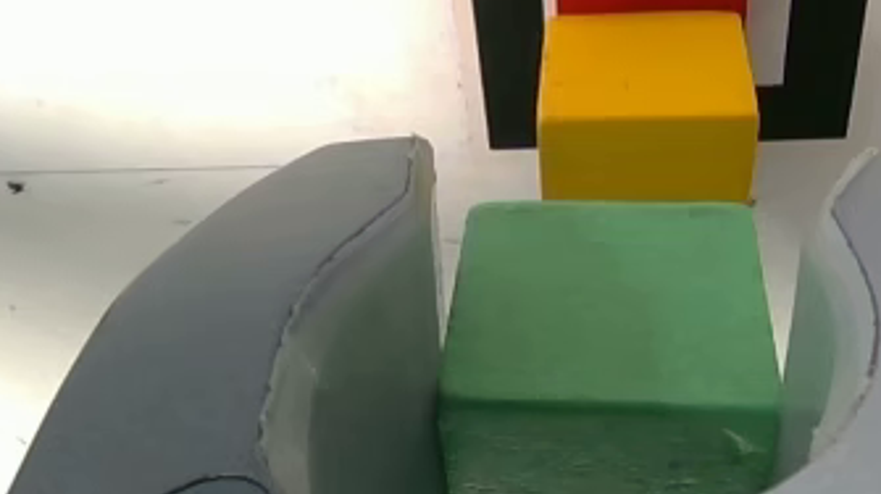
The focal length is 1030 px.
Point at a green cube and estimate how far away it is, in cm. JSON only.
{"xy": [608, 411], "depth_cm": 10.9}
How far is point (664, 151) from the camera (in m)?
0.191
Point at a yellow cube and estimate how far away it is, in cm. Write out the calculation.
Pixel: (650, 98)
Edge pixels: (540, 107), (756, 107)
Span in the image = 756 - 540 = 216 px
Actual span ≈ 3.9 cm
Depth = focal length * actual span / span in the image = 1030 * 3.9 / 216 = 18.6 cm
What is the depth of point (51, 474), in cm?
7.8
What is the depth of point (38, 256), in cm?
35.1
